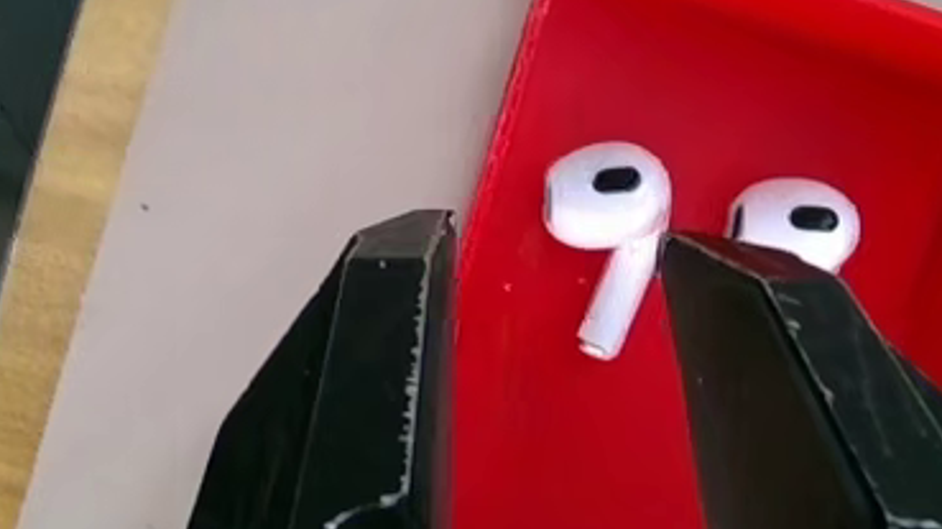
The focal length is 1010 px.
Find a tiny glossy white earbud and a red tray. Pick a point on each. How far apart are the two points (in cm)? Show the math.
Tiny glossy white earbud: pixel (800, 215), depth: about 15.3 cm
Red tray: pixel (744, 62), depth: about 16.0 cm
Difference across the image: about 2.5 cm
Depth difference = 16.0 - 15.3 = 0.7 cm
Total distance = sqrt(difference across the image^2 + depth difference^2) = sqrt(2.5^2 + 0.7^2) = 2.6 cm
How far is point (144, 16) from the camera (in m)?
0.149
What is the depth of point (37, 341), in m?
0.150
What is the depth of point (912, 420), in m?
0.067
